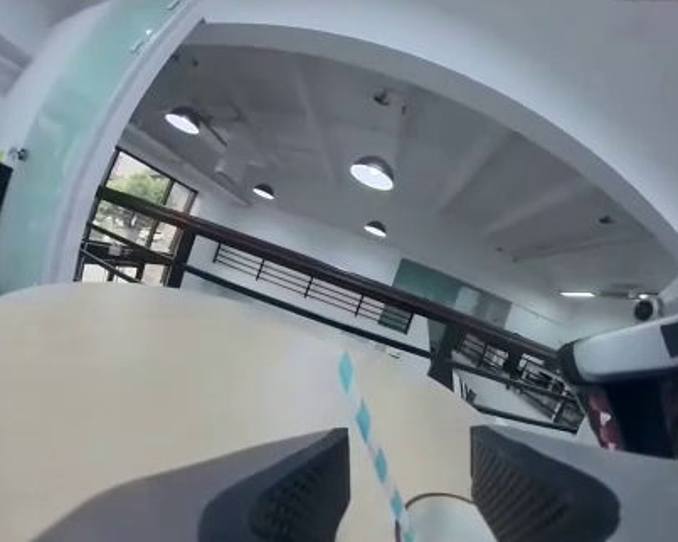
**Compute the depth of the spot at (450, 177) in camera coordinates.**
4.49 m

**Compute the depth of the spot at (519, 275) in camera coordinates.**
5.45 m

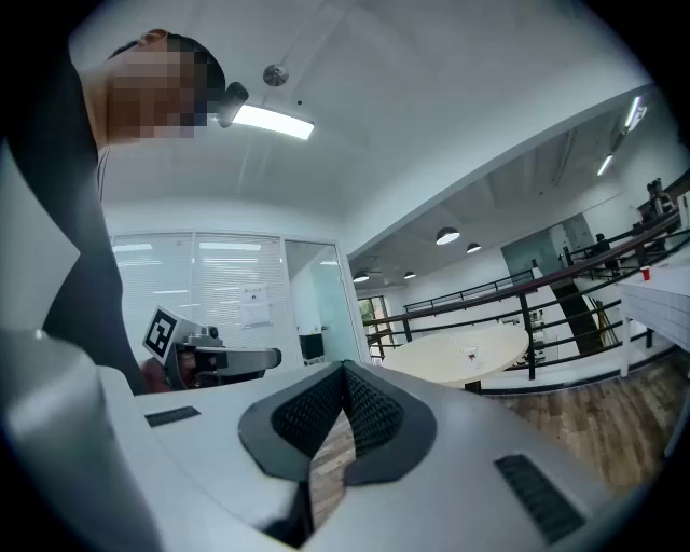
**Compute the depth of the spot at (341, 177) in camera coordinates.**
2.72 m

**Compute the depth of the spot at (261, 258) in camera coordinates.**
1.91 m

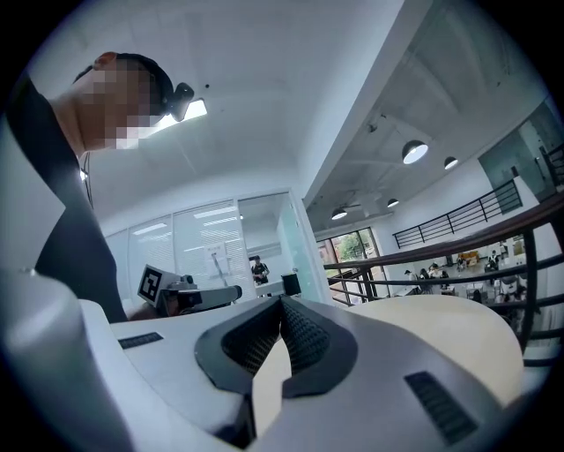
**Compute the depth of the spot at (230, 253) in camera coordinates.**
1.83 m

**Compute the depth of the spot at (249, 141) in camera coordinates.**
2.35 m

